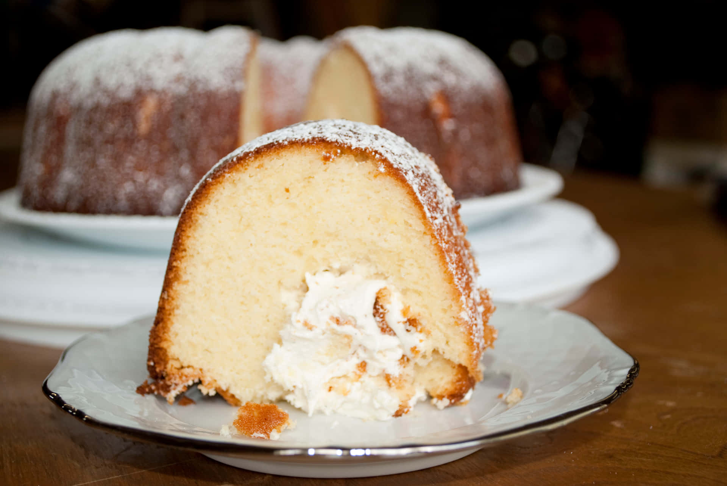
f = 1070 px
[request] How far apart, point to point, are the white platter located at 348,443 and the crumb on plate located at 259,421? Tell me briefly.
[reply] Close to 2.8 cm.
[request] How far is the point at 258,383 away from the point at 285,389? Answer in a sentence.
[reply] They're about 1.1 cm apart.
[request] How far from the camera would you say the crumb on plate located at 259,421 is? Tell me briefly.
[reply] Roughly 31.6 cm from the viewpoint.
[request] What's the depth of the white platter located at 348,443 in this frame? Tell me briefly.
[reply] Depth: 30.9 cm.
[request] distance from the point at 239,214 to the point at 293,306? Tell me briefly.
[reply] About 3.4 cm apart.
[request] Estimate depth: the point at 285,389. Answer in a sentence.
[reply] It's roughly 33.9 cm from the lens.
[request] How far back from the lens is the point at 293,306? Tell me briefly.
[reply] Roughly 34.0 cm from the viewpoint.
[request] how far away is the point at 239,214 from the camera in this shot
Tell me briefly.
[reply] Approximately 33.7 cm.
